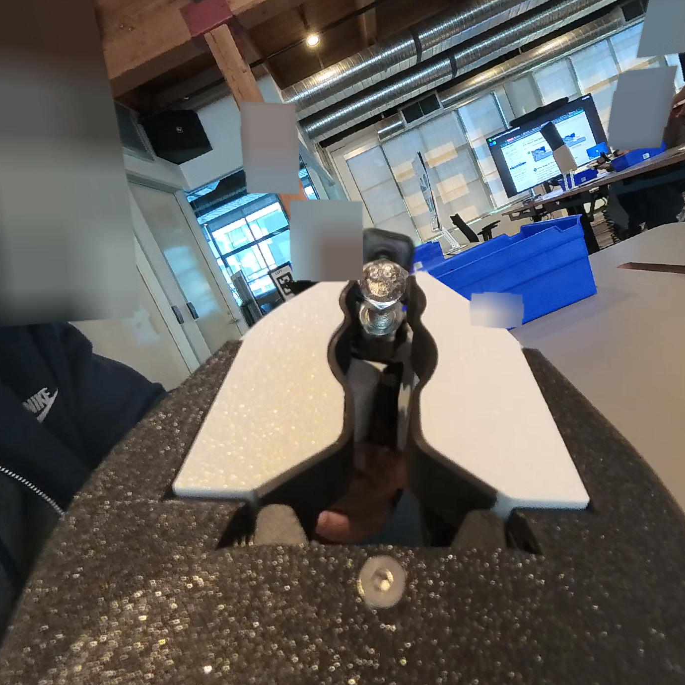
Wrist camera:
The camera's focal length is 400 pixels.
Question: Find the depth of point (644, 471).
Answer: Around 67 mm.

Question: Find the depth of point (167, 317).
Answer: Around 3270 mm.

Question: Find the depth of point (566, 514).
Answer: Around 62 mm.

